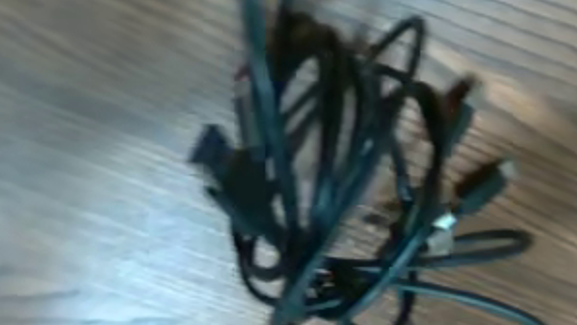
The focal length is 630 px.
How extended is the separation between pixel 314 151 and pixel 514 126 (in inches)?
3.32

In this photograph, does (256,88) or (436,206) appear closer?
(256,88)

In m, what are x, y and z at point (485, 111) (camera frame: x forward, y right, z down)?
(0.261, 0.080, -0.021)

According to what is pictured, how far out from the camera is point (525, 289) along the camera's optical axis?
1.003ft

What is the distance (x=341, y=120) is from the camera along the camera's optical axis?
249 mm

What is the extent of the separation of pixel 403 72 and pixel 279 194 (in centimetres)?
6.9

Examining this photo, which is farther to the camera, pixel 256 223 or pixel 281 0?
pixel 256 223

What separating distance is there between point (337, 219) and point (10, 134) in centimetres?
13.3

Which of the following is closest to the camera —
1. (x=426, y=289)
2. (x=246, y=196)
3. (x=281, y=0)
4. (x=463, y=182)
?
(x=281, y=0)

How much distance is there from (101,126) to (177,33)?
0.159ft

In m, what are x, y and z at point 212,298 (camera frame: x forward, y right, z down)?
(0.290, -0.036, 0.064)

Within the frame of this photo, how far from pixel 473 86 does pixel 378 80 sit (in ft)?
0.131

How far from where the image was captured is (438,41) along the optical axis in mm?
246

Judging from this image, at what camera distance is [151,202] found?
26.5 centimetres

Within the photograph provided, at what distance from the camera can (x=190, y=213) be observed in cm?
26.9

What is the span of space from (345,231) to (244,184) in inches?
2.18

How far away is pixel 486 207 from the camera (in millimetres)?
282

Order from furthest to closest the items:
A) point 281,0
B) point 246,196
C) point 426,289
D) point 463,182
point 426,289, point 463,182, point 246,196, point 281,0

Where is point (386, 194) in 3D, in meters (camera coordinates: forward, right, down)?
(0.274, 0.042, 0.014)

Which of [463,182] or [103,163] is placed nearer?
[103,163]

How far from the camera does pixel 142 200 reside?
10.38 inches

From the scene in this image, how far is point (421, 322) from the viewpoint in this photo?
12.14 inches

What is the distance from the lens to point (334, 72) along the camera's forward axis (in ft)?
0.803
